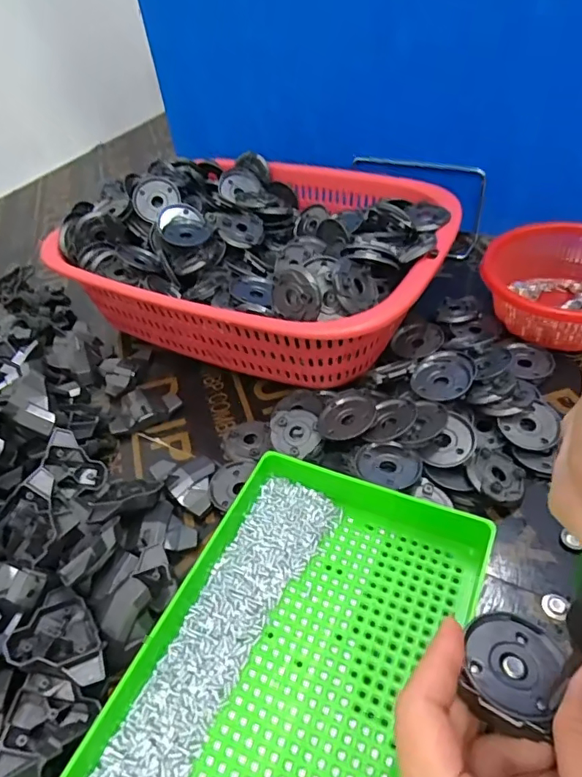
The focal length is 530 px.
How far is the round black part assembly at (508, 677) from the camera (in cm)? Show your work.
Endpoints: (523, 619), (492, 730)
Real size ≈ 4.7 cm
Apparent size = √((523 − 492)² + (730 − 619)²) = 115 px
Distance from the camera = focal length × real size ÷ apparent size = 530 × 4.7 ÷ 115 = 21.7 cm
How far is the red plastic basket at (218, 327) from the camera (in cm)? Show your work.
Endpoints: (45, 238), (424, 292)
Real size ≈ 35.0 cm
Apparent size = √((424 − 45)² + (292 − 238)²) = 383 px
Distance from the camera = focal length × real size ÷ apparent size = 530 × 35.0 ÷ 383 = 48.4 cm
